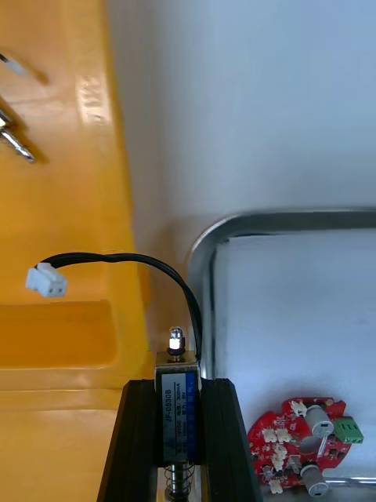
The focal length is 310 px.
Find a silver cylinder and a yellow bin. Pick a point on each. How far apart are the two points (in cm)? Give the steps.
Silver cylinder: pixel (313, 481), depth ≈ 23.5 cm
Yellow bin: pixel (62, 380), depth ≈ 17.3 cm
Gap in the image plane ≈ 20.0 cm
Depth gap = 23.5 − 17.3 = 6.2 cm
Total distance = √(gap in the image plane² + depth gap²) = √(20.0² + 6.2²) = 20.9 cm
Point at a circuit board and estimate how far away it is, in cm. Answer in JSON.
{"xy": [277, 449], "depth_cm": 23.5}
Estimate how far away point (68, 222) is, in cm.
20.5
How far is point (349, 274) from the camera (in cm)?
20.7
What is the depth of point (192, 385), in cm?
9.2
